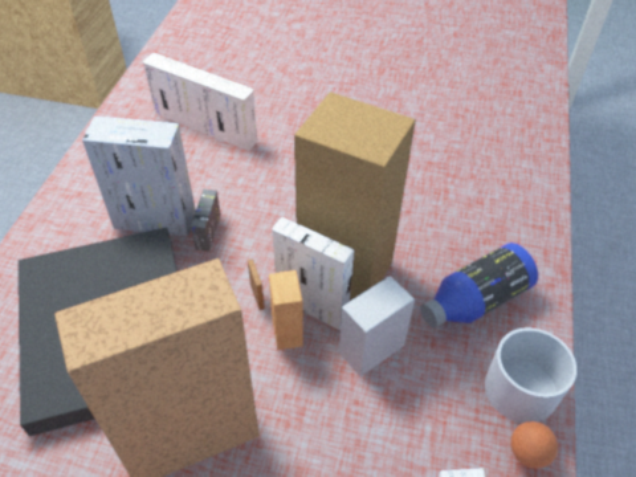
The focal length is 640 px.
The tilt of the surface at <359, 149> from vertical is 89 deg.
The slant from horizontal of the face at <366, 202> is 90 deg.
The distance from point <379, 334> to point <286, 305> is 10.3 centimetres.
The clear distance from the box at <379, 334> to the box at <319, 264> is 2.3 centimetres.
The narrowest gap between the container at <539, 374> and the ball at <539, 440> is 1.0 centimetres.
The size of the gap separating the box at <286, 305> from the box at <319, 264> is 1.0 centimetres.
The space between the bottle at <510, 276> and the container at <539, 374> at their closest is 4.7 centimetres.
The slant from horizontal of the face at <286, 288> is 0 deg.
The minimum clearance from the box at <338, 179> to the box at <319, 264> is 2.1 centimetres.
